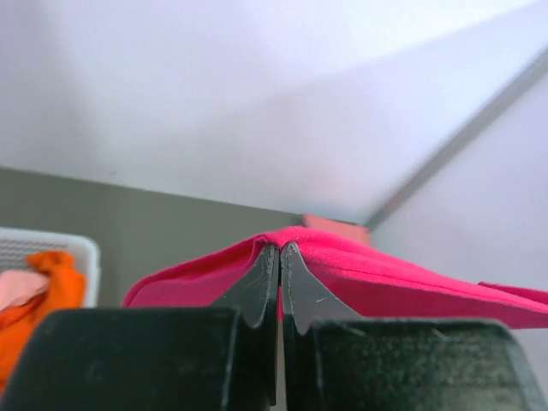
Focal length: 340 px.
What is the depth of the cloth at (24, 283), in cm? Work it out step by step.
Physical size ≈ 5.1 cm
Edges: (24, 271), (24, 303)
Apparent size = 303 − 271 = 32 px
Depth = focal length × physical size ÷ apparent size = 340 × 5.1 ÷ 32 = 54.2 cm
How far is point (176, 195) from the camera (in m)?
0.897
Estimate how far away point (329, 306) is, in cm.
8.1
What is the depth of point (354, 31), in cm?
65.2
